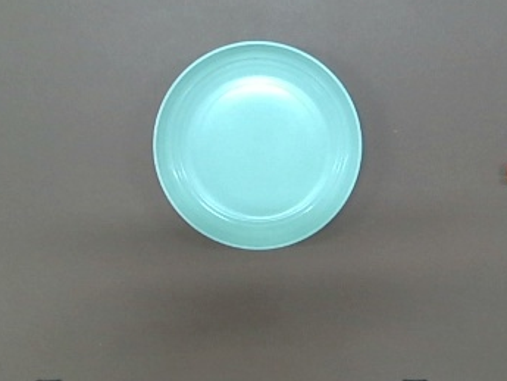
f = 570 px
What distance separates the green plate at (257, 144) from the camera? Answer in m. Digits only. 0.557
How wide is the green plate at (257, 144), so I know how far to open the claw? Answer in m. Digits only. 0.197
